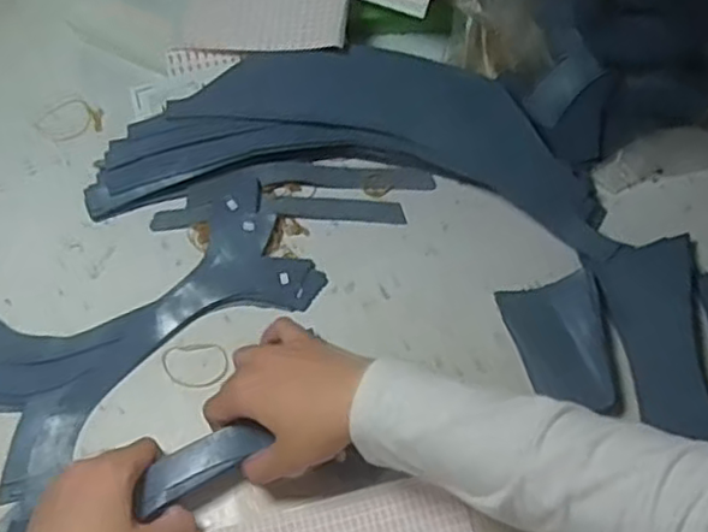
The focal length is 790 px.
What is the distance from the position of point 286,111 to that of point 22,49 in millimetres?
245

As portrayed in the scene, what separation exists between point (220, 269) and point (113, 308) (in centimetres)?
8.2

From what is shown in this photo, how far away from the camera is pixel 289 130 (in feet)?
1.901

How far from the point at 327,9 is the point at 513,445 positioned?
0.365 m

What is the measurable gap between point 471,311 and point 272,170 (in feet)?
0.598

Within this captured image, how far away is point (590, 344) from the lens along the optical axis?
0.529 m

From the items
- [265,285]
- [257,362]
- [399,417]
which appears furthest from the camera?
[265,285]

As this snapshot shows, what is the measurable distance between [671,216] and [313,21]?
0.306 metres

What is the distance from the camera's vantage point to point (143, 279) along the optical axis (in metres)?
0.568

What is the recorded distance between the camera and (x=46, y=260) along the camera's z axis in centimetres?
57.3

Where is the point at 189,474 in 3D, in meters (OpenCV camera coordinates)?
(-0.101, 0.127, 0.470)

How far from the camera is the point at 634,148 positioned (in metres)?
0.607

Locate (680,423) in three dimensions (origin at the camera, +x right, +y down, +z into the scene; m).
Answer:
(0.211, 0.102, 0.514)

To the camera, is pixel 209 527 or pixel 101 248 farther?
pixel 101 248

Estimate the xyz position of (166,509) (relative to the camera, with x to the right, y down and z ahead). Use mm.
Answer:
(-111, 145, 456)

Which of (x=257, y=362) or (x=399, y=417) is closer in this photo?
(x=399, y=417)

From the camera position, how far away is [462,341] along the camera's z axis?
1.800 ft

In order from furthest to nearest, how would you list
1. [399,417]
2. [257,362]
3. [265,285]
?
1. [265,285]
2. [257,362]
3. [399,417]

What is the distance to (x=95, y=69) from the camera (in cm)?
64.2

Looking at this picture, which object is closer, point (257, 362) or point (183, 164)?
point (257, 362)

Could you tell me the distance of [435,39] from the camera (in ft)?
2.120

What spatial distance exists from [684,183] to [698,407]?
0.180 metres

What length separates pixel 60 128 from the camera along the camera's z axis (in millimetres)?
623
